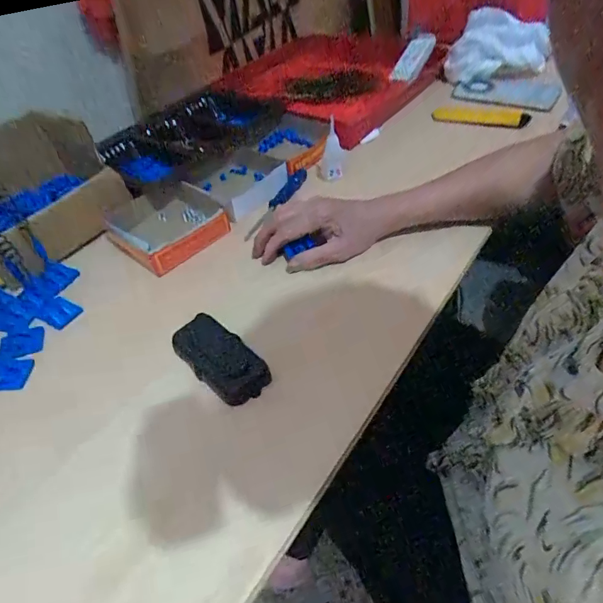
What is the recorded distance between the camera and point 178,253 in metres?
0.520

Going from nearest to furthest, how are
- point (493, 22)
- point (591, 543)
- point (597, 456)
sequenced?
point (591, 543)
point (597, 456)
point (493, 22)

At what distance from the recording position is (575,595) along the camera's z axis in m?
0.187

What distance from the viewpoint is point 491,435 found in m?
0.397

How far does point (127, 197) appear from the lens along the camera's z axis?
55.4 cm

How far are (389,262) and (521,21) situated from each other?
0.627 m

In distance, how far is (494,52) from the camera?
826mm

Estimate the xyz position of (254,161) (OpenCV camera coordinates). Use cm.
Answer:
(-8.5, -25.5, 79.7)

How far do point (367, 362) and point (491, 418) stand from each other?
16.5 cm

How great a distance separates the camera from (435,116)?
0.770m

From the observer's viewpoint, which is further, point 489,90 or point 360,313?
point 489,90

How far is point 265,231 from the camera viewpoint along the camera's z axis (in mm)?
516

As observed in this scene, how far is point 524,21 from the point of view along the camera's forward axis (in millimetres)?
804

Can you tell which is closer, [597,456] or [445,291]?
[597,456]

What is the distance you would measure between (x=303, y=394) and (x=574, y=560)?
0.350 meters

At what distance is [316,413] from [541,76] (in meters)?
0.778

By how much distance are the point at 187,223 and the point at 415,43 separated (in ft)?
2.155

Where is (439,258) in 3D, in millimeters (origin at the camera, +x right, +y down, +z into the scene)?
(166, -52, 528)

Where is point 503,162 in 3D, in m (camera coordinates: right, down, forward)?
(0.239, -0.165, 0.519)

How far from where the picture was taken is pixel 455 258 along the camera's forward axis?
53.1cm

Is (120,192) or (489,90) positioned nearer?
(120,192)

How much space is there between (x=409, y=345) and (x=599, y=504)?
0.347 metres

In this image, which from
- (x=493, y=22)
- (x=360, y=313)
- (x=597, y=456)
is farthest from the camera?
(x=493, y=22)
